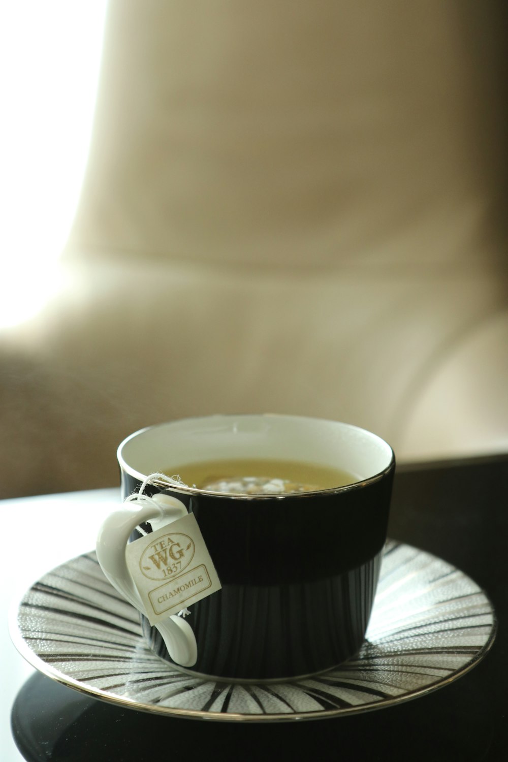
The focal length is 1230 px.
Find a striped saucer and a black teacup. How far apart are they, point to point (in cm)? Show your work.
Striped saucer: at (380, 673), depth ≈ 38.0 cm
Black teacup: at (266, 538), depth ≈ 37.3 cm
Difference in the image plane ≈ 5.5 cm
Depth difference = 38.0 - 37.3 = 0.7 cm
Straight-line distance = √(difference in the image plane² + depth difference²) = √(5.5² + 0.7²) = 5.5 cm
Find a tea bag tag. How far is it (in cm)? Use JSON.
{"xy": [171, 567], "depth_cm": 37.3}
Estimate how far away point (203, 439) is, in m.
0.463
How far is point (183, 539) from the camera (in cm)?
37.4
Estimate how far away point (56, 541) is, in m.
0.524
